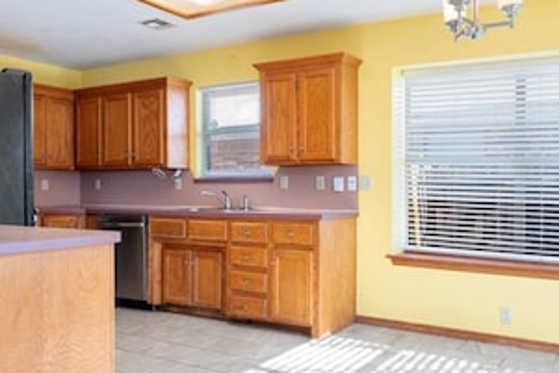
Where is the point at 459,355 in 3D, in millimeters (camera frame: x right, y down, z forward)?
(1218, 1139, 3519)

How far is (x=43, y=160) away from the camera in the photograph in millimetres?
5774

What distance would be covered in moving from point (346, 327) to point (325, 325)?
314mm

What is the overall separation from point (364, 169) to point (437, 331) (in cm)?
141

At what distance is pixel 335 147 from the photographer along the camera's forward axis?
14.1 feet

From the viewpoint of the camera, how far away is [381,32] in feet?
14.3

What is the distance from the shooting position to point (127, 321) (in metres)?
4.56

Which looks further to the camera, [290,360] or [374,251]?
[374,251]

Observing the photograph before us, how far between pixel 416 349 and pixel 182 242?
2.24 m

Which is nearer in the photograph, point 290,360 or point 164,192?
point 290,360

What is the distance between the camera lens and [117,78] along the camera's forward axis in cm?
608

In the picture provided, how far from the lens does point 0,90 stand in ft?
10.2

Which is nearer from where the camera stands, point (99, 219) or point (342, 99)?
point (342, 99)

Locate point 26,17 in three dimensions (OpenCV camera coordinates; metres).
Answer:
(-1.98, -1.33, 4.37)

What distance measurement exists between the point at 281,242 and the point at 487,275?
1567 mm

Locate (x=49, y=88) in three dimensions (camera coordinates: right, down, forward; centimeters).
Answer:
(-241, -103, 580)

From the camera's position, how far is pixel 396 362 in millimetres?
3408

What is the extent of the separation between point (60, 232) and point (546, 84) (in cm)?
329

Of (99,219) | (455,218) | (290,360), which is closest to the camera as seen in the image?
(290,360)

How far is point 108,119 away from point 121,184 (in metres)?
0.78

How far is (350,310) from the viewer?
4398 millimetres

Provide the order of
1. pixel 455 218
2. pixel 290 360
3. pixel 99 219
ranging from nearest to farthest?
pixel 290 360
pixel 455 218
pixel 99 219

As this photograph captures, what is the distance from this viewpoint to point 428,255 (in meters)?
4.20
